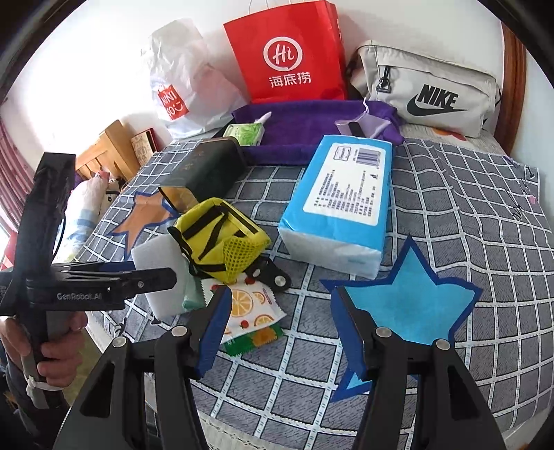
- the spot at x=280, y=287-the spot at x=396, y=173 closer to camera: The spot at x=280, y=287
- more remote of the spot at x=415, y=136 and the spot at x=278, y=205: The spot at x=415, y=136
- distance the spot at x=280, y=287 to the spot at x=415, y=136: 36.5 cm
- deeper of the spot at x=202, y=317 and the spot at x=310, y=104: The spot at x=310, y=104
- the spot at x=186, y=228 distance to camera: 22.1 cm
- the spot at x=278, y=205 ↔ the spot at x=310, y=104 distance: 29.0 cm
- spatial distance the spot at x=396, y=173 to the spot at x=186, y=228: 28.3 cm
